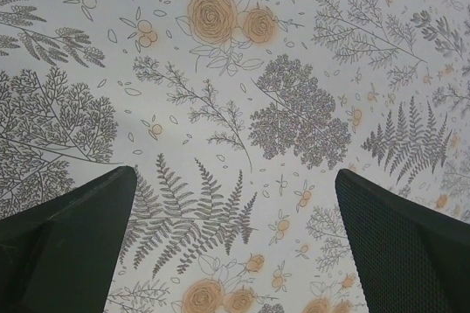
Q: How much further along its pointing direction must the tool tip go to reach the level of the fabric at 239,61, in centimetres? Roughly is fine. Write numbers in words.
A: fourteen centimetres
